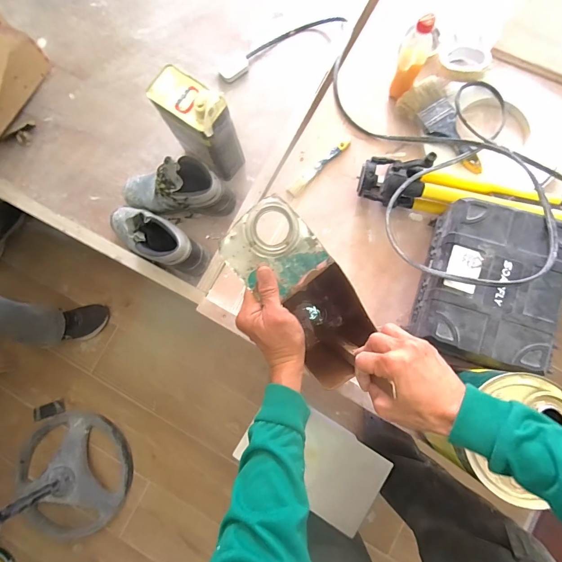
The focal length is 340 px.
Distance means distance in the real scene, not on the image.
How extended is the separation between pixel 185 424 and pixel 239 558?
101.3 centimetres

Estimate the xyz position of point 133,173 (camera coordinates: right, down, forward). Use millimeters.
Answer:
(-416, -304, 964)

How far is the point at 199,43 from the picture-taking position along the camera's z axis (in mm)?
1002

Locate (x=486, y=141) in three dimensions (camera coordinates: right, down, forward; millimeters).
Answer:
(402, -274, 669)

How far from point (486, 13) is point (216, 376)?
123.5 cm

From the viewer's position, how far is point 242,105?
975 millimetres

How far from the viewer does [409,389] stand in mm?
330

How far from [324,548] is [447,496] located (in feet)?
1.059

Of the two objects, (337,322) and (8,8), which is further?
(8,8)

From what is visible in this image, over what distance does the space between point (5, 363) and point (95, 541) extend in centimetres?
71.2

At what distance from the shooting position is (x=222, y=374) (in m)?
1.218

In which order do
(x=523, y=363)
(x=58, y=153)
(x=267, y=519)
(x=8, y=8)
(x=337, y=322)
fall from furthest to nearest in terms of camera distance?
(x=8, y=8), (x=58, y=153), (x=337, y=322), (x=523, y=363), (x=267, y=519)

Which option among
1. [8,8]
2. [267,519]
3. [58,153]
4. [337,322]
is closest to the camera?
[267,519]

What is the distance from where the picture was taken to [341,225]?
2.371 ft

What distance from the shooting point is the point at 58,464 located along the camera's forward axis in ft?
3.740

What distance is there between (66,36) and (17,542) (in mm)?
1693

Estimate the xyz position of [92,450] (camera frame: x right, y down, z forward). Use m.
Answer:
(-0.652, 0.586, 1.183)

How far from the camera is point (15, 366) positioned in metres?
1.293

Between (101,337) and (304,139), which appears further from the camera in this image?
(101,337)

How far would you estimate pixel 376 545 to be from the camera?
3.664 ft

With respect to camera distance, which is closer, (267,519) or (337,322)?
(267,519)

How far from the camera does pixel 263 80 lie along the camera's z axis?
97.6 cm

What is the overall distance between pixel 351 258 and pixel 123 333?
0.943m
